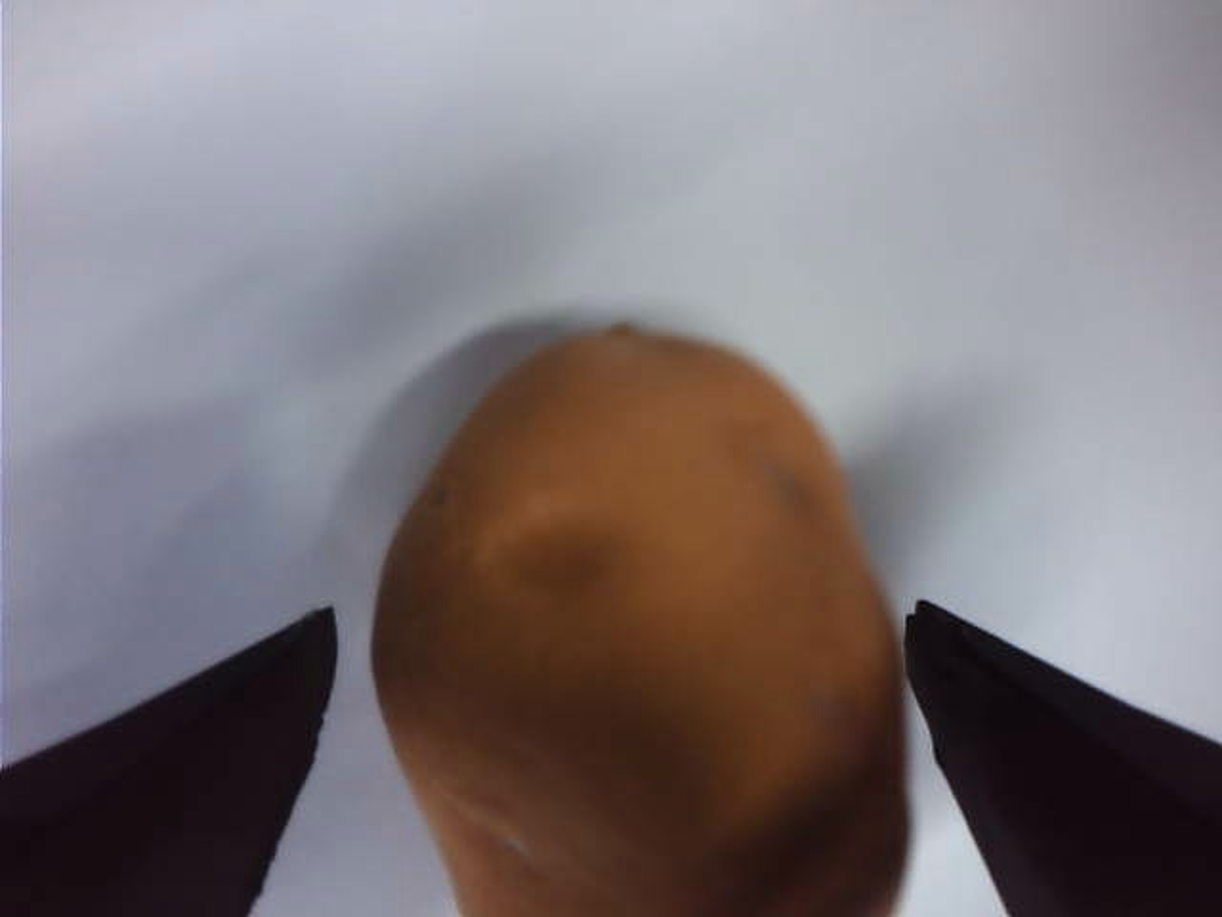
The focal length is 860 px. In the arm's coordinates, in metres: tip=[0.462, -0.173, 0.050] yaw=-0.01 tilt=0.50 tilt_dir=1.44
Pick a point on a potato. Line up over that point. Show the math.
Potato: at (640, 633)
Where the gripper would land: (624, 635)
Error right in the picture: about 0.000 m
Error up in the picture: about 0.001 m
Picture right, in the arm's axes = (cos(yaw), sin(yaw)) = (cos(-0.01), sin(-0.01)) = (1.000, -0.010)
Picture up, in the arm's axes = (-sin(yaw), cos(yaw)) = (0.010, 1.000)
Move = error right * picture right + error up * picture up = 0.000 * (1.000, -0.010) + 0.001 * (0.010, 1.000) = (0.000, 0.001) m
Target = tip + move = (0.462, -0.173) + (0.000, 0.001) = (0.462, -0.172) m
Length of the move = sqrt(0.000^2 + 0.001^2) = 0.001 m
Already lined up (within 0.02 m)? 0.001 < 0.02, so yes
